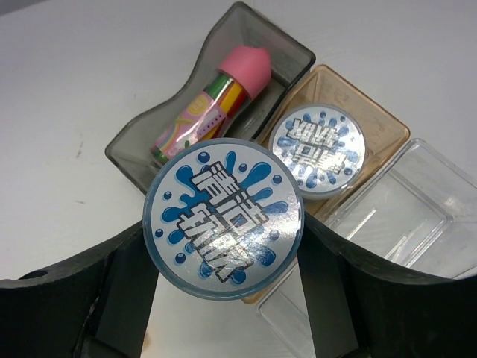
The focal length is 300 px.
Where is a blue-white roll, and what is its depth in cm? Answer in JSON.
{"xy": [223, 216], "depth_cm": 10.8}
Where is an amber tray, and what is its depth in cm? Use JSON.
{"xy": [389, 128], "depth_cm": 19.6}
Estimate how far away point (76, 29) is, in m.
0.32
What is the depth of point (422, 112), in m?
0.26
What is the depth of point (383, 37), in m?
0.27
